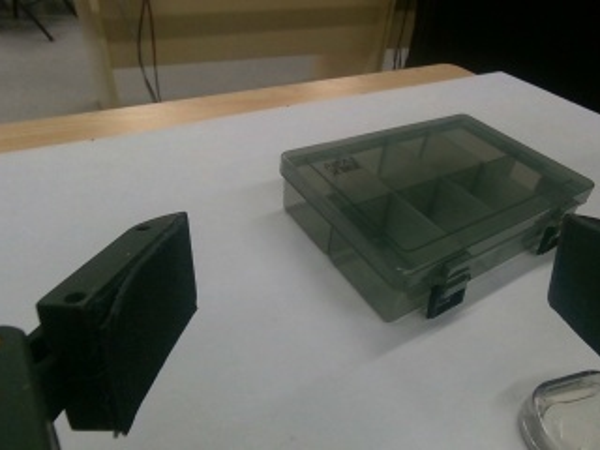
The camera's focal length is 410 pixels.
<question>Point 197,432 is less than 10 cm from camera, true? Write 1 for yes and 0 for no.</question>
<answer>0</answer>
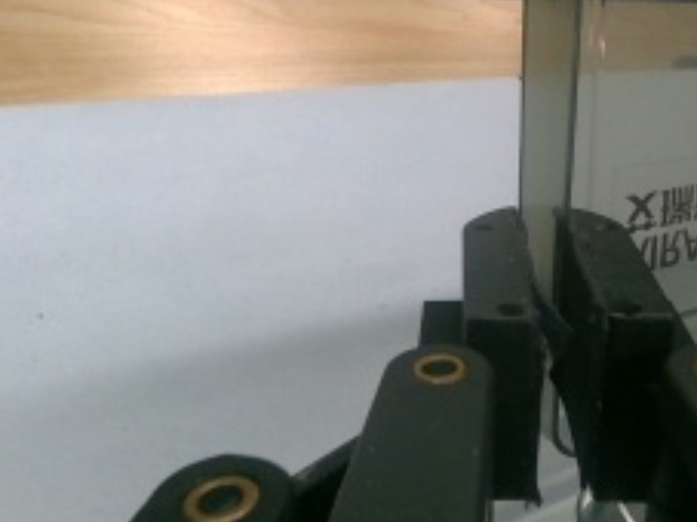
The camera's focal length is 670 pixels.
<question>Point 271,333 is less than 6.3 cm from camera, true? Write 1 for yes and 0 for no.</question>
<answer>0</answer>
